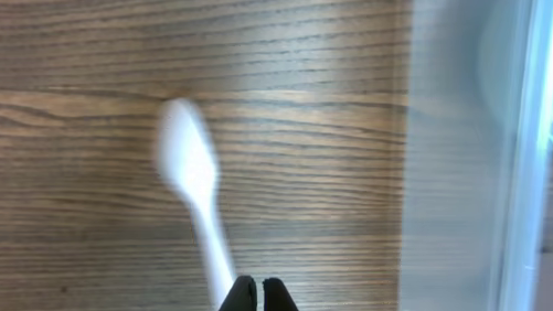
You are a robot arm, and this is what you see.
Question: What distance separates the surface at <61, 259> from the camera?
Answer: 187 millimeters

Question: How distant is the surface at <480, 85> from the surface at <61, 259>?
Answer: 252 millimeters

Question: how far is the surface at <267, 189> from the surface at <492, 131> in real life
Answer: 136 millimeters

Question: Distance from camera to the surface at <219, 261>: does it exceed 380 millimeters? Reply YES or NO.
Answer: NO

